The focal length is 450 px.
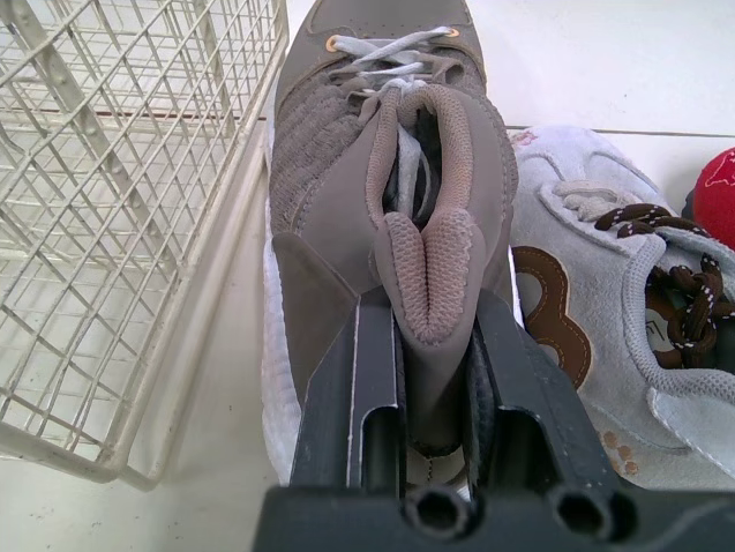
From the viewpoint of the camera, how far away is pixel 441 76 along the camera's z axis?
12.9cm

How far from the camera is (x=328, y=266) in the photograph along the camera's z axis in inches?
3.79

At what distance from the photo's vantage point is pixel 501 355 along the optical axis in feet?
0.220

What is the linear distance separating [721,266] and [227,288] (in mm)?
172

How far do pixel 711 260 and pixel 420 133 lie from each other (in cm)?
9.0

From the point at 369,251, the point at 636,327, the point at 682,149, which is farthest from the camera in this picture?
the point at 682,149

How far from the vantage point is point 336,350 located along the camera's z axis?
6.9 centimetres

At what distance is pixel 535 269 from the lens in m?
0.143

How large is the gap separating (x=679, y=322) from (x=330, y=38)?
135 millimetres

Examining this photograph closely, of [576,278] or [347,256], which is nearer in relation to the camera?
[347,256]

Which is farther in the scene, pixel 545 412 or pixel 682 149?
pixel 682 149

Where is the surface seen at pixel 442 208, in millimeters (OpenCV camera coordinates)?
(15, -13, 88)

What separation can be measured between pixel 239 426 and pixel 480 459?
11.8 centimetres

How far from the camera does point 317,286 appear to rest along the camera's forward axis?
9.8 centimetres

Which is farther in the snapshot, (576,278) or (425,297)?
(576,278)

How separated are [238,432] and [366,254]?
0.105 m

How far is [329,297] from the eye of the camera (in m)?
0.095

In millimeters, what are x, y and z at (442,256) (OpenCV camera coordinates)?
(12, -3, 75)

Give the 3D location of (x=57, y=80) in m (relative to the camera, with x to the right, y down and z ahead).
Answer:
(-0.074, -0.047, 0.108)

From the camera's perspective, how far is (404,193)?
104mm

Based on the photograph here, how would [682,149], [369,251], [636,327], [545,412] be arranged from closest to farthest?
1. [545,412]
2. [369,251]
3. [636,327]
4. [682,149]

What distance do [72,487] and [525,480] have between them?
0.152m

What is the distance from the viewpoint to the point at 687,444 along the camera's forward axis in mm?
113
